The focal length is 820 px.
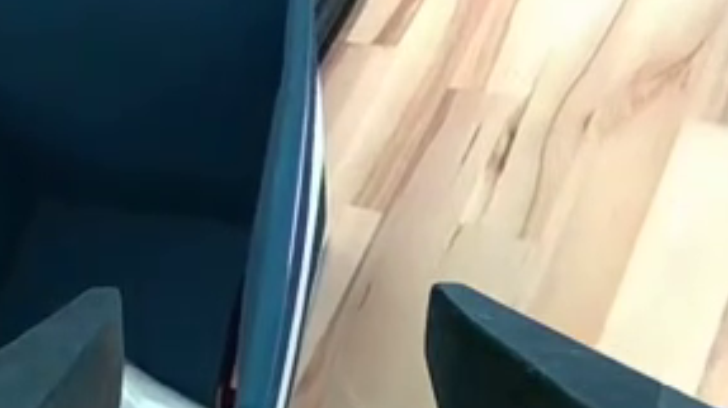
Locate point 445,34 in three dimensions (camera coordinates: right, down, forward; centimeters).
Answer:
(5.0, -11.0, 54.7)

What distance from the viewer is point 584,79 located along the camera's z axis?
1.622 feet

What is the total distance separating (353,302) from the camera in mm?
468

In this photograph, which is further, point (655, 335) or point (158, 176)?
point (158, 176)

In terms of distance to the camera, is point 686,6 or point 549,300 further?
point 686,6

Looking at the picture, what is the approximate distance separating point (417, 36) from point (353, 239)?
0.501 feet

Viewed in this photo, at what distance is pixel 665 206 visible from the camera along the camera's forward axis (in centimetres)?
44.0

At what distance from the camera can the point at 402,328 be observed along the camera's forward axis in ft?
1.48

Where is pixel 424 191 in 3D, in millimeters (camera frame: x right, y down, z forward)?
(33, -8, 490)

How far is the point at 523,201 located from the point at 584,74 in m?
0.09

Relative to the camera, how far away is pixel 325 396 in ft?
1.46

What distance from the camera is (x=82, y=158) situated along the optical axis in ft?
1.53

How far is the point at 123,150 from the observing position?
0.45m

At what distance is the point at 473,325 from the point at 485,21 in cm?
47.1

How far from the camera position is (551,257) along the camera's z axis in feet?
1.46

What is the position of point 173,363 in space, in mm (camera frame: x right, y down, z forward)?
(-107, 90, 454)

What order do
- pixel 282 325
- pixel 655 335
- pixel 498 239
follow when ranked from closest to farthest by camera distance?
pixel 282 325, pixel 655 335, pixel 498 239

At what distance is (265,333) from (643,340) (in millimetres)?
256

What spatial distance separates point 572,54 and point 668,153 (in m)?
0.09

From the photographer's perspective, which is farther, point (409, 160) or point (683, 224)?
point (409, 160)

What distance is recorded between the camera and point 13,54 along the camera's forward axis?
0.39 m

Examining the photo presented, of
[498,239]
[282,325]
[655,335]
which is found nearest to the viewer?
[282,325]
